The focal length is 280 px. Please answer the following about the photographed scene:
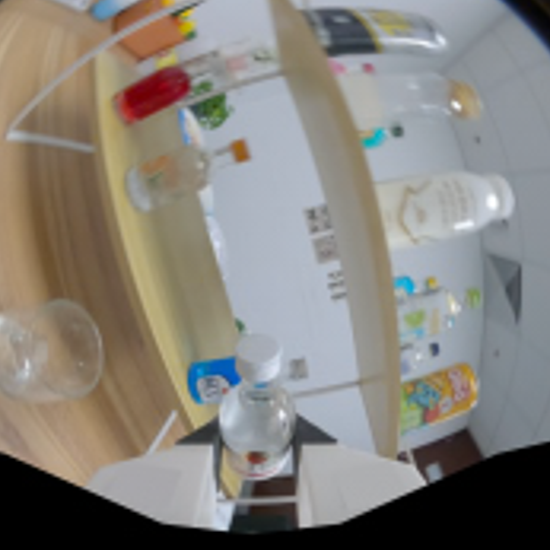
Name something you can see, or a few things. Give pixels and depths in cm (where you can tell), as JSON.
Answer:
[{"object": "dark bottle", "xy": [364, 30]}, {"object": "small clear bottle", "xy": [259, 424]}, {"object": "empty clear glass cup", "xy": [39, 351]}, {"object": "white bottle", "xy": [443, 208], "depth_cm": 16.7}, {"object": "red-filled bottle", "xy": [154, 90], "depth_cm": 17.2}]

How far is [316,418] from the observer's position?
2305mm

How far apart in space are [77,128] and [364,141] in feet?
1.36

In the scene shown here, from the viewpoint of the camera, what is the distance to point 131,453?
286 mm

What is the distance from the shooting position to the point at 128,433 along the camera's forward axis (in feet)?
0.97

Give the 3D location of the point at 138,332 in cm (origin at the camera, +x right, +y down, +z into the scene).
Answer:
(-21.4, 9.0, 39.4)

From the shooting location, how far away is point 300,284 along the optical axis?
81.02 inches

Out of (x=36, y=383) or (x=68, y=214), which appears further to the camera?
(x=68, y=214)

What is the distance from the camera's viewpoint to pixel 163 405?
0.40m

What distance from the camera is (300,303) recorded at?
2.09 metres

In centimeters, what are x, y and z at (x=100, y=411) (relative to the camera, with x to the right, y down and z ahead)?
(-21.3, 16.9, 26.2)

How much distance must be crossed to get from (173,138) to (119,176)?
16.2 centimetres

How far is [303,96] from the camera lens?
0.768ft

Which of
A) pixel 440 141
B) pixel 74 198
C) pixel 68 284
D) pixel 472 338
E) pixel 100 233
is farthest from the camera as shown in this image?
pixel 472 338

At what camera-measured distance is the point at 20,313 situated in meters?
0.12

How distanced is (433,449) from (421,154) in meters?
2.92

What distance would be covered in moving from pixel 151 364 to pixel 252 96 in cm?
198.2

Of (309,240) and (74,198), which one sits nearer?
(74,198)
